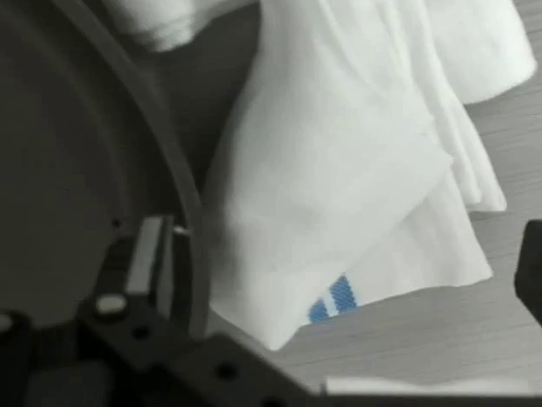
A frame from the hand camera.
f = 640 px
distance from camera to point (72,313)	32.6 cm.
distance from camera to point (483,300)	32.7 cm.
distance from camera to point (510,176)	29.3 cm.
